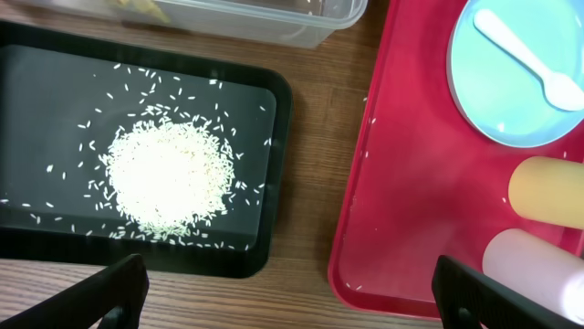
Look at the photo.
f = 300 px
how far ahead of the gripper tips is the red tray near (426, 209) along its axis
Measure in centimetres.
Looks like 20.2 centimetres.
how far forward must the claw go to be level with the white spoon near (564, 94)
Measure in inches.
Approximately 10.1 inches.
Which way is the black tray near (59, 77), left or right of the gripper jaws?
Easy: left.
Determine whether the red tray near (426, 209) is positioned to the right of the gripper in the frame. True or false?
true
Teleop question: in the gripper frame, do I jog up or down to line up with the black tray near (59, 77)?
You'd move up.
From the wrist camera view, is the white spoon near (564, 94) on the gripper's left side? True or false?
false
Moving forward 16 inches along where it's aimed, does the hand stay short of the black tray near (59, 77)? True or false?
false
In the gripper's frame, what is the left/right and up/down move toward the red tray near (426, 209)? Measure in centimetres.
Shift 14.9 centimetres right and 11.6 centimetres down.
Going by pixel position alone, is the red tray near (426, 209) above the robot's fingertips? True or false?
True.
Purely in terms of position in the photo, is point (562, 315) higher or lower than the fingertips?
In the photo, point (562, 315) appears lower than the fingertips.
